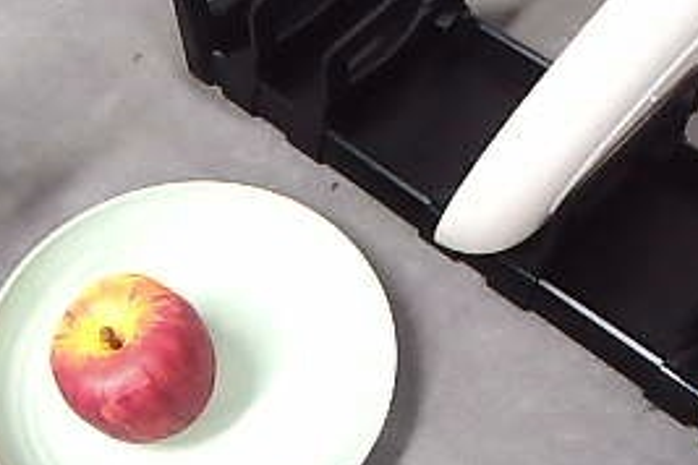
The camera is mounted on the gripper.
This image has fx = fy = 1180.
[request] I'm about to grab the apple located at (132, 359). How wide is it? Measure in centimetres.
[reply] Approximately 7.3 centimetres
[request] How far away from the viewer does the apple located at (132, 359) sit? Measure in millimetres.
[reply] Approximately 503 millimetres
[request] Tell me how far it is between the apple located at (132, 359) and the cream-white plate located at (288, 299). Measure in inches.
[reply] Approximately 4.2 inches
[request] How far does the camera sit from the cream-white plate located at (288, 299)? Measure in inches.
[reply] Approximately 22.6 inches
